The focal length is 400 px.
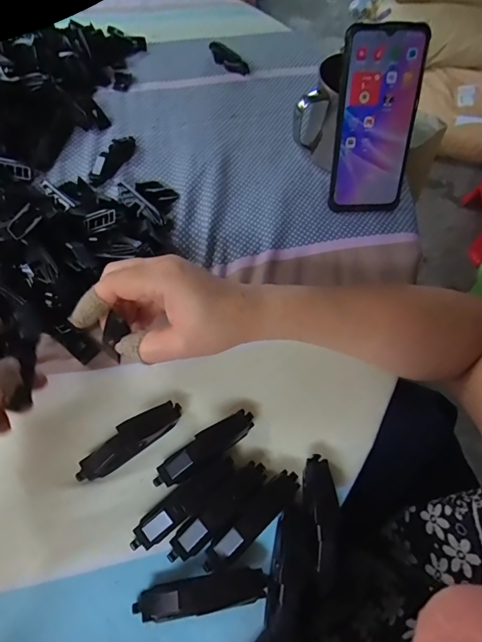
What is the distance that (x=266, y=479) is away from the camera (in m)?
0.285

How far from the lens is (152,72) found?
0.561 metres

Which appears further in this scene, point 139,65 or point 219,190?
point 139,65

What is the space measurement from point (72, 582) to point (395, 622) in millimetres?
223

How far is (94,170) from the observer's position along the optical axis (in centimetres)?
43.2

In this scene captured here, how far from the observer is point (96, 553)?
0.260 m

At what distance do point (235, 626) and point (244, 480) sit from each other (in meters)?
0.083

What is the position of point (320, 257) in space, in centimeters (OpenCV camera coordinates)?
(7.7, -6.2, 39.3)

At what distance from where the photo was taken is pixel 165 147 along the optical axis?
472mm

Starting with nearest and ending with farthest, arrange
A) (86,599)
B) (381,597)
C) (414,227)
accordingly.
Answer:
1. (86,599)
2. (381,597)
3. (414,227)

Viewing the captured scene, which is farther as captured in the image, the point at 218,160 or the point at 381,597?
the point at 218,160

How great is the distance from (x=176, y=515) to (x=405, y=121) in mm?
404

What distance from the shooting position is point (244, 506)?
269mm

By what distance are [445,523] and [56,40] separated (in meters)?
0.668

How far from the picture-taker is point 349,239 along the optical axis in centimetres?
41.7

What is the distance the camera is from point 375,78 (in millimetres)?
380

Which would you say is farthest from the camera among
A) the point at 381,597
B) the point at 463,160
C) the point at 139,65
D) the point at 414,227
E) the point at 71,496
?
the point at 463,160

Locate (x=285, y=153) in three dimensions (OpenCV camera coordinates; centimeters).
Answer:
(5.4, -20.2, 48.7)

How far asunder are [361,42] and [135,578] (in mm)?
458

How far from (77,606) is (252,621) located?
0.351ft

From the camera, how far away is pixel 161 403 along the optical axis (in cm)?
31.3

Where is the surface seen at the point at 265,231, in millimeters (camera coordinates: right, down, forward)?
(25, -91, 411)

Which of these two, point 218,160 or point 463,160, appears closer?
point 218,160
